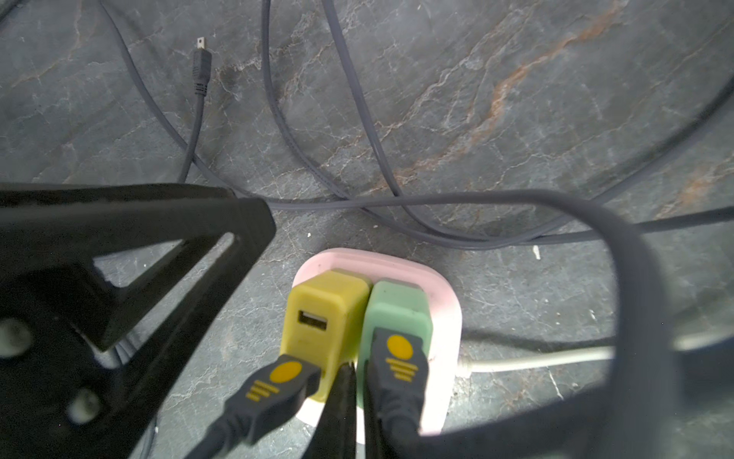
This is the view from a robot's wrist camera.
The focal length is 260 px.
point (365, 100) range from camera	16.9 cm.
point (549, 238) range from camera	15.3 cm.
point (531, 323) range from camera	15.6 cm.
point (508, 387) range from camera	15.9 cm.
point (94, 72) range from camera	20.5 cm.
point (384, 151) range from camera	16.8 cm.
